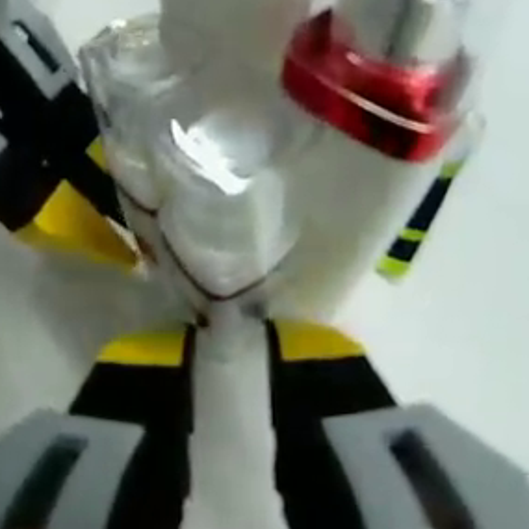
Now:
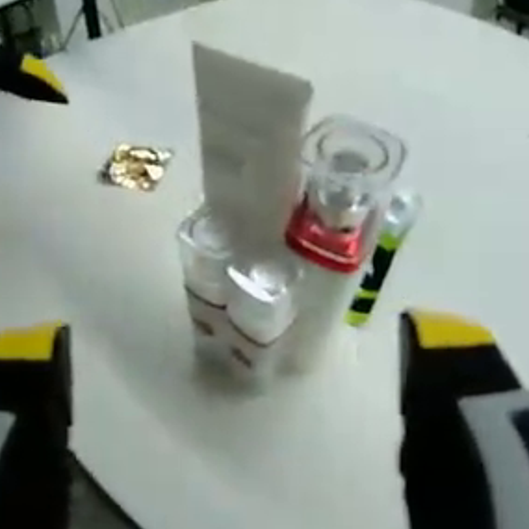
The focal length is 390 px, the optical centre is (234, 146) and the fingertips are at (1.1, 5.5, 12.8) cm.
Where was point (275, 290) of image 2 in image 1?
[247, 167]
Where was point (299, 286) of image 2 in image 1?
[300, 170]
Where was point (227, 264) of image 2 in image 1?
[167, 115]
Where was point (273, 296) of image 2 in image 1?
[243, 179]
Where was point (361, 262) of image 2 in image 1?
[433, 144]
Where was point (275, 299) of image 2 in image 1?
[248, 188]
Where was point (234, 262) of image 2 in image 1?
[180, 111]
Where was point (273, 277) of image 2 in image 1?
[245, 138]
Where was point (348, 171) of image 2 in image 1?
out of view
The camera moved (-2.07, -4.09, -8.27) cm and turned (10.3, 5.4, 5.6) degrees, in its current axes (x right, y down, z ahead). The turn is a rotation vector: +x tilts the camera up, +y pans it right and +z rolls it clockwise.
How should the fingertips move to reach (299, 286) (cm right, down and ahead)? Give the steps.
In image 1: (300, 170)
Lens distortion: too large to triangulate
Depth by eye ≈ 16.2 cm
Right of the camera ≈ 2.8 cm
Down from the camera ≈ 6.2 cm
Offset = (right, down, depth) − fingertips = (2.8, 6.2, 16.2) − (1.1, 5.5, 12.8) = (1.7, 0.7, 3.4) cm
Between the fingers? no
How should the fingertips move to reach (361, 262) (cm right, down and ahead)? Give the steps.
In image 1: (433, 144)
Lens distortion: too large to triangulate
Depth by eye ≈ 15.3 cm
Right of the camera ≈ 5.3 cm
Down from the camera ≈ 4.9 cm
Offset = (right, down, depth) − fingertips = (5.3, 4.9, 15.3) − (1.1, 5.5, 12.8) = (4.2, -0.6, 2.5) cm
Between the fingers? no
